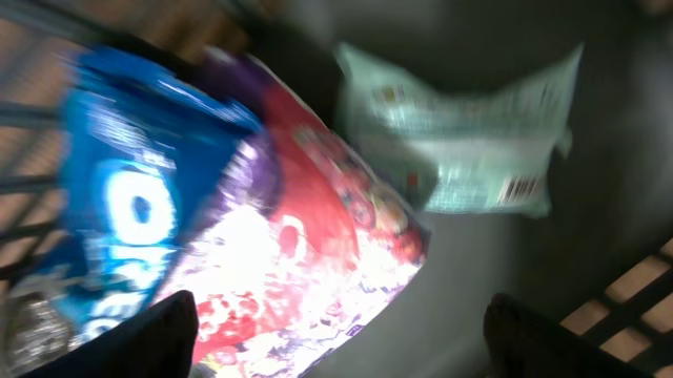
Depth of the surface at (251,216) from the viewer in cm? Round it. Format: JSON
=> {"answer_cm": 13}
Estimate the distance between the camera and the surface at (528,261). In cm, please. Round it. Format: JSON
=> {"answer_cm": 20}
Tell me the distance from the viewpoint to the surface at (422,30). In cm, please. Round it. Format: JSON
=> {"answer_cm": 18}
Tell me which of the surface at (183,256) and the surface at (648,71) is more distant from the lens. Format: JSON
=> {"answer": "surface at (648,71)"}
